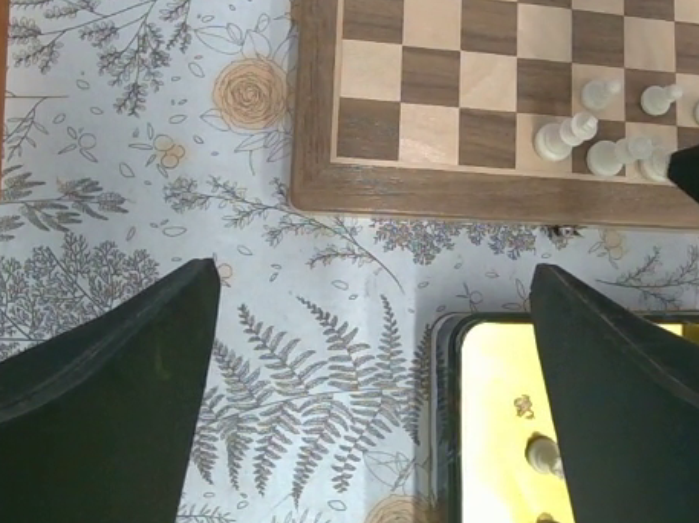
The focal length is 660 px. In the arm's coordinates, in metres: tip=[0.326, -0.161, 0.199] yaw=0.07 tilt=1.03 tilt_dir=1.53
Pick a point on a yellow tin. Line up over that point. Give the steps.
Yellow tin: pixel (485, 433)
Spot straight below the gripper: (314, 287)
Gap right in the image ≈ 0.089 m
Gap up in the image ≈ -0.075 m
Image right, in the arm's axes = (cos(yaw), sin(yaw)) = (cos(0.07), sin(0.07)) = (0.998, 0.070)
Image up, in the arm's axes = (-sin(yaw), cos(yaw)) = (-0.070, 0.998)
Move = gap right × image right + gap up × image up = 0.089 × (0.998, 0.070) + (-0.075) × (-0.070, 0.998) = (0.094, -0.069) m
New position = tip + move = (0.326, -0.161) + (0.094, -0.069) = (0.420, -0.230) m
Distance to move = √(0.094² + (-0.069)²) = 0.117 m
Lined up to begin with (within 0.02 m)? 0.117 ≥ 0.02, so no
